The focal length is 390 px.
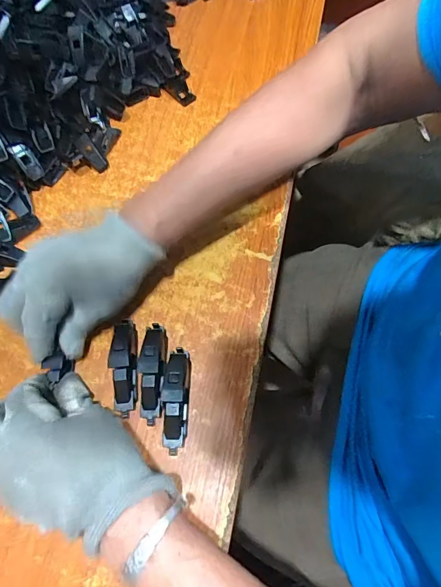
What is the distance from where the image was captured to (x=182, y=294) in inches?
14.05

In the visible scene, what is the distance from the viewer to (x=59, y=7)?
1.441 ft

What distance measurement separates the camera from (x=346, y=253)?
51.2 cm

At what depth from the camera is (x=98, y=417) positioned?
27.9 centimetres

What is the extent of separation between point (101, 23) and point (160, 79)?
0.09 m

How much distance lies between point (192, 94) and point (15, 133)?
198 mm

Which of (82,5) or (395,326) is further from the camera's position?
(82,5)

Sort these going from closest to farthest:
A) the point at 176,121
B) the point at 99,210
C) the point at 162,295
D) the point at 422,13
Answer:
the point at 422,13 < the point at 162,295 < the point at 99,210 < the point at 176,121

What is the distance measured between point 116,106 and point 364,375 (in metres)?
0.40

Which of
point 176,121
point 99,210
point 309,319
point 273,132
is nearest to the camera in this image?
point 273,132

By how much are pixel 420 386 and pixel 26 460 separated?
291mm

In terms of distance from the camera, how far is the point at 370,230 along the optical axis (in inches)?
22.63

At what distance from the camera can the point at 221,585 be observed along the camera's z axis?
223mm

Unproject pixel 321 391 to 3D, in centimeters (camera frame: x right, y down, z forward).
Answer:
(11.2, 10.9, 42.7)

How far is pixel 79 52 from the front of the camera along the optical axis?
0.42 meters

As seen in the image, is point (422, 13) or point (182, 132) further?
point (182, 132)

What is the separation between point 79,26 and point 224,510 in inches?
19.86

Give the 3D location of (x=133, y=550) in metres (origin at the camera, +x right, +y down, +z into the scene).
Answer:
(-0.053, 0.156, 0.234)

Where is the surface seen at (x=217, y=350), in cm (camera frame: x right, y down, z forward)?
(-0.3, 5.0, 33.3)

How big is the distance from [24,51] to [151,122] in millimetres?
141

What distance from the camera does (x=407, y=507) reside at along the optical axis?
0.28 meters

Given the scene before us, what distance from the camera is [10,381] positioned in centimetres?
33.8

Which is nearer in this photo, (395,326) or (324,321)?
(395,326)
